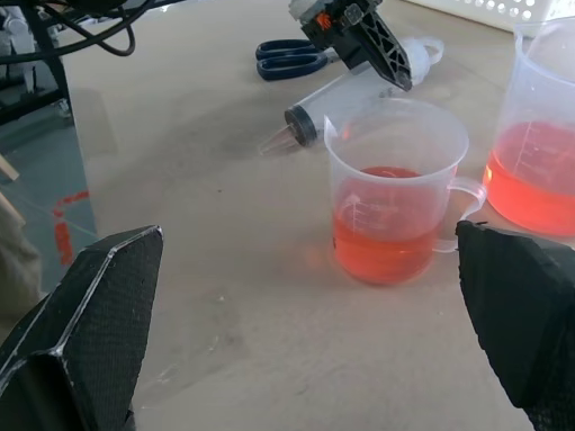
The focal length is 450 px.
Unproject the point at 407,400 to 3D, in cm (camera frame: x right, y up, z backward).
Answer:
(6.4, -9.8, -23.8)

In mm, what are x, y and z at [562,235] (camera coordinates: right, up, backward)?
(185, -14, -308)

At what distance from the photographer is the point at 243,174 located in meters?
0.376

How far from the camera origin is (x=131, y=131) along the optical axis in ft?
1.432

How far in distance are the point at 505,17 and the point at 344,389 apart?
485mm

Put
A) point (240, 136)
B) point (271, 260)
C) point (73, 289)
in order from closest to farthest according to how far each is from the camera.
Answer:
point (73, 289) → point (271, 260) → point (240, 136)

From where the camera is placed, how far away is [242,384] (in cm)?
24.9

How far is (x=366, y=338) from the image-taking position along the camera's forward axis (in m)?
0.265

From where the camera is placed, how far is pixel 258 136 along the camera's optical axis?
41.5cm

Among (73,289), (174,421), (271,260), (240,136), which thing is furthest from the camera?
(240,136)

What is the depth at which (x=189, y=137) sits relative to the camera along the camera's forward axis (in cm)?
42.2

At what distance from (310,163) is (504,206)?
152 mm

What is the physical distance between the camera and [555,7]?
0.494 m

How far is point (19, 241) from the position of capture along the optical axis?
71.6 cm

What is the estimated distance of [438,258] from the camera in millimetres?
303

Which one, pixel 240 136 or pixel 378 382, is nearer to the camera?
pixel 378 382

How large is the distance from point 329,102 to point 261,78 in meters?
0.132

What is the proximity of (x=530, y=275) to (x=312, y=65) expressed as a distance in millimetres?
445

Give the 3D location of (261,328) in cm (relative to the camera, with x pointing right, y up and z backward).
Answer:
(-1.7, -6.9, -27.4)

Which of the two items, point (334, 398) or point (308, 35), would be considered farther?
point (308, 35)

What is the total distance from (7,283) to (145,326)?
77.4cm

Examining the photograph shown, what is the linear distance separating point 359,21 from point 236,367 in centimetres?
26.9

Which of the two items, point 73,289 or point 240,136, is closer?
point 73,289
